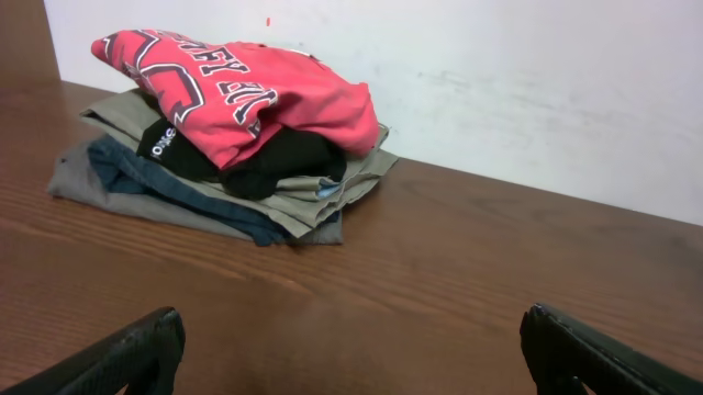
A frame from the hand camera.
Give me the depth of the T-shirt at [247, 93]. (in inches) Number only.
12.4
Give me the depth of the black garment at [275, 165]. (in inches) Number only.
13.6
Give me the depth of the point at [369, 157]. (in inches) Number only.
17.8
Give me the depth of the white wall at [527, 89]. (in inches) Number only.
21.4
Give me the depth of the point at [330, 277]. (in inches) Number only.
13.6
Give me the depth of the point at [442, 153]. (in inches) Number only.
24.1
